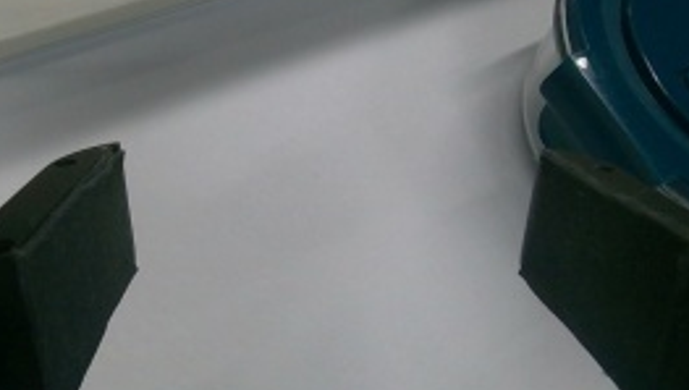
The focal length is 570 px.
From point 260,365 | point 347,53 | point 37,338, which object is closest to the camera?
point 37,338

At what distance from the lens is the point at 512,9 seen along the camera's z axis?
0.981 feet

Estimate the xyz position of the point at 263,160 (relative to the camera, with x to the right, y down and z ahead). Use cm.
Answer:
(-3.3, -1.4, 22.5)

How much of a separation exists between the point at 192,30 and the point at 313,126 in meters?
0.07

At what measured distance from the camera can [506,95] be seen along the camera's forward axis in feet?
0.90

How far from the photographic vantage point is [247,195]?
0.711 ft

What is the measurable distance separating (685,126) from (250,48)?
0.542 feet

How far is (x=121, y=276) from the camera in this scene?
9.9 centimetres

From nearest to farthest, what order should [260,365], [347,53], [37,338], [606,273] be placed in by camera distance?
1. [37,338]
2. [606,273]
3. [260,365]
4. [347,53]

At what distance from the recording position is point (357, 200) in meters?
0.23

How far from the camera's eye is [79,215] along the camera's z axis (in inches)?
3.26

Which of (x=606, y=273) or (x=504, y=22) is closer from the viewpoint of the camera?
(x=606, y=273)

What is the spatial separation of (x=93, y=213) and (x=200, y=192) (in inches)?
4.95

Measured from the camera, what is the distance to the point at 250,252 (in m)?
0.21

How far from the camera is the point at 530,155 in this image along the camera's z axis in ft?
0.86

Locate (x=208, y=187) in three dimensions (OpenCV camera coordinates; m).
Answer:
(-0.052, -0.003, 0.214)

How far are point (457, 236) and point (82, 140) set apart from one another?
5.96 inches

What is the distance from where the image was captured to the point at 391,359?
0.20m

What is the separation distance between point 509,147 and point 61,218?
216 mm

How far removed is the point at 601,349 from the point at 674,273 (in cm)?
2.0

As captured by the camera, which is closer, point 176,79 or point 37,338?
point 37,338

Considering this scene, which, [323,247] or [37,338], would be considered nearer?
[37,338]

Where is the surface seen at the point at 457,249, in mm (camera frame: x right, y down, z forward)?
(44, 22, 231)
